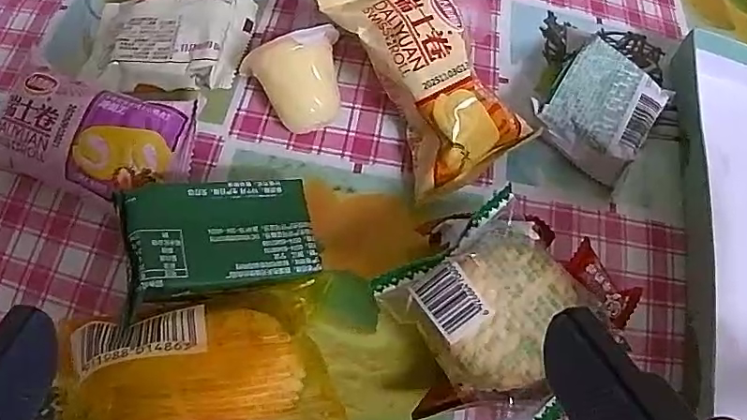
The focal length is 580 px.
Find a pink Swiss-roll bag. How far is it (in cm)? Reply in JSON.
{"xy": [85, 139], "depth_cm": 22.5}
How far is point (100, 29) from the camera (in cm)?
30.1
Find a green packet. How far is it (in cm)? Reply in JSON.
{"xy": [221, 239], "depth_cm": 20.6}
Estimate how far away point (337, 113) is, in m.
0.257
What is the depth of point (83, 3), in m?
0.314
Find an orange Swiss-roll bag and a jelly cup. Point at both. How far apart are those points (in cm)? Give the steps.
Orange Swiss-roll bag: pixel (432, 82), depth ≈ 22.4 cm
Jelly cup: pixel (296, 75), depth ≈ 24.5 cm
Difference in the image plane ≈ 5.4 cm
Depth difference = 24.5 − 22.4 = 2.1 cm
Straight-line distance = √(difference in the image plane² + depth difference²) = √(5.4² + 2.1²) = 5.8 cm
